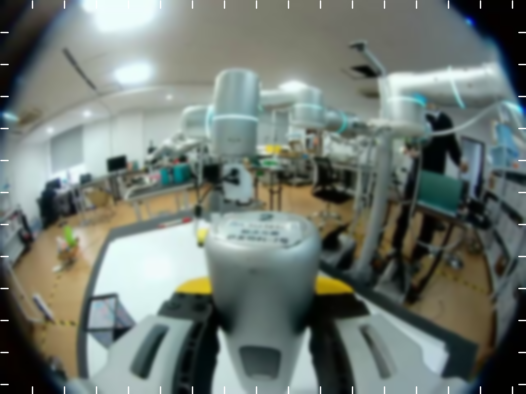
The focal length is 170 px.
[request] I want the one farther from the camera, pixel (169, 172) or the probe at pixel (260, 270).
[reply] Pixel (169, 172).
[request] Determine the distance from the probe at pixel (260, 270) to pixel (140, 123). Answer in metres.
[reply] Around 5.41 m.
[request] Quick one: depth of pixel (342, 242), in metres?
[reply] Around 1.27 m.
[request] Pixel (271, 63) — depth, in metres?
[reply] Around 2.42 m.
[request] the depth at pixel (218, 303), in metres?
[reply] Around 0.07 m.
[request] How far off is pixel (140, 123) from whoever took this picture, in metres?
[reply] Around 3.51 m.
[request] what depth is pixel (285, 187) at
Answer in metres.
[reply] Around 4.28 m.
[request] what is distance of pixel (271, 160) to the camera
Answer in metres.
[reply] Around 4.75 m.
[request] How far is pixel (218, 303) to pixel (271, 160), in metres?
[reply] Around 4.85 m.
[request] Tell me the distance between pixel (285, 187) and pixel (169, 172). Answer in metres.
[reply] Around 3.17 m.
